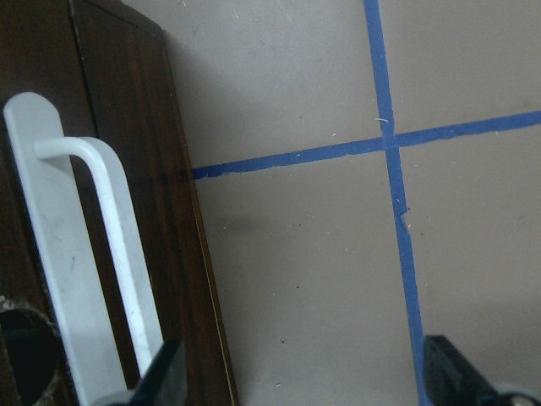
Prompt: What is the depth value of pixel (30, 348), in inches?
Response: 6.0 in

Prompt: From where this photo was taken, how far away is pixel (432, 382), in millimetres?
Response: 137 mm

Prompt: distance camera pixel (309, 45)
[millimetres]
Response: 291 mm

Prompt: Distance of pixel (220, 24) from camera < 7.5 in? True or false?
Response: False

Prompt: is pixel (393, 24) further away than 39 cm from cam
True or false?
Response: False

